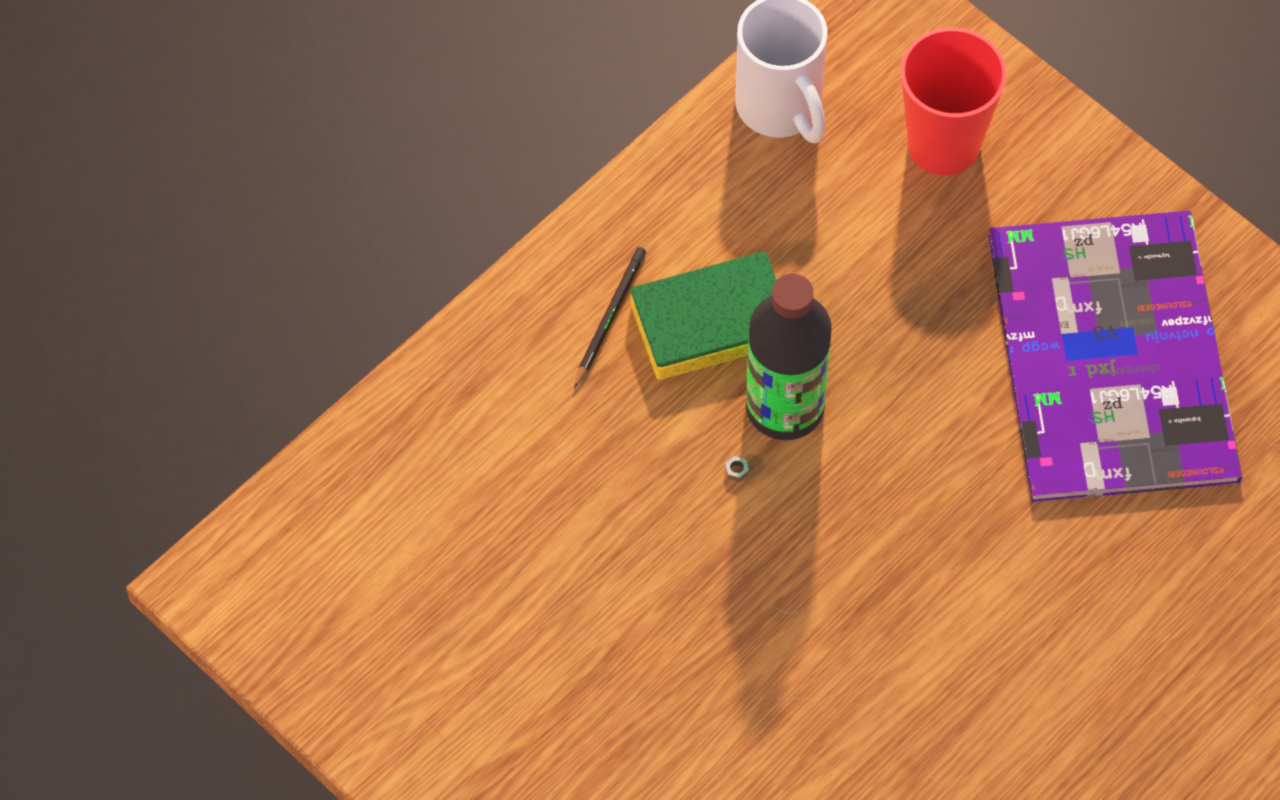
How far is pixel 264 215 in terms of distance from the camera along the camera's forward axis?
364.2 centimetres

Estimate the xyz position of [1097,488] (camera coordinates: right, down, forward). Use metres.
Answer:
(0.345, 0.067, 2.785)

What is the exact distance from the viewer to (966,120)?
2832 mm

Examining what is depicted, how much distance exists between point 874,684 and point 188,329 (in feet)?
3.576

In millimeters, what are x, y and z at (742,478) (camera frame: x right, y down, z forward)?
(78, 60, 2800)

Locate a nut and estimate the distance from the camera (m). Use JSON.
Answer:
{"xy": [737, 475], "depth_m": 2.795}

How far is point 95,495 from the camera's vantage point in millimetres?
3502

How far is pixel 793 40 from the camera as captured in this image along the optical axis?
293.4 centimetres

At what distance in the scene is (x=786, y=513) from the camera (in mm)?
2790

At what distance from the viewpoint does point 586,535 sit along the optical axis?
2782 mm

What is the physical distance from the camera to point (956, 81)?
291.0 centimetres

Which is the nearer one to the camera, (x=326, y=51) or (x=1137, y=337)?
(x=1137, y=337)

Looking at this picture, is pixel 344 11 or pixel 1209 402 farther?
pixel 344 11

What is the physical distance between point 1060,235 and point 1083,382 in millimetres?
130

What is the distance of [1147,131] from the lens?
3.682 metres

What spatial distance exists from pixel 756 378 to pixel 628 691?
0.252m

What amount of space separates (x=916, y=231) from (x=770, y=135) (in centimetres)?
14.3

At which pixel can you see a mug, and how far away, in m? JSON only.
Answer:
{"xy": [781, 69], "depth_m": 2.853}
